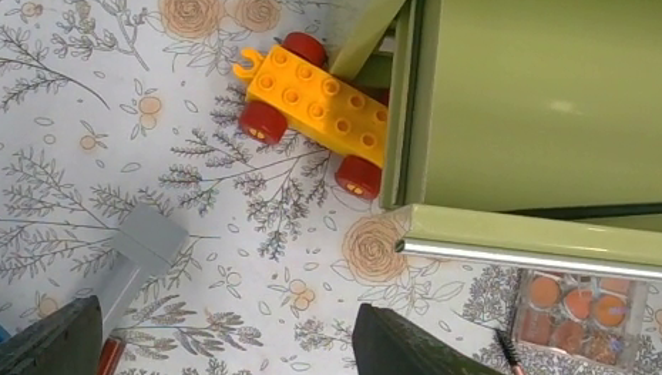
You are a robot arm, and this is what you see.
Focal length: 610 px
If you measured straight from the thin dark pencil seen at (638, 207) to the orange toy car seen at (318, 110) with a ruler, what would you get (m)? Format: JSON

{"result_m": 0.164}

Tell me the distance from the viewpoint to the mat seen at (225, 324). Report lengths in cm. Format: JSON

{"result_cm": 33.9}

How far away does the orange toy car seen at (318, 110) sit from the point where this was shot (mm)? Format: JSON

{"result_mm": 346}

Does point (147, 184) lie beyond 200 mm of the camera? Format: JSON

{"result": true}

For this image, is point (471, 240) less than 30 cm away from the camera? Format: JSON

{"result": true}

